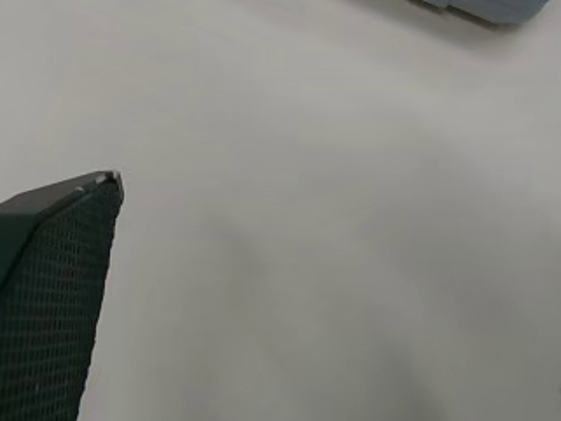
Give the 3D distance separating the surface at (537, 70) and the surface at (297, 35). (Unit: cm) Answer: ~6.6cm
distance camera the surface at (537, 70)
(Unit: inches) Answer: Close to 7.1in.
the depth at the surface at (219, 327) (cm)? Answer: Around 14.7cm.
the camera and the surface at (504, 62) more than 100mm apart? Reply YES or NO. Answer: YES
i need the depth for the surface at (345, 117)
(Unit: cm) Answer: 17.1cm or so.
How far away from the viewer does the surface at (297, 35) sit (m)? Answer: Looks like 0.182m.
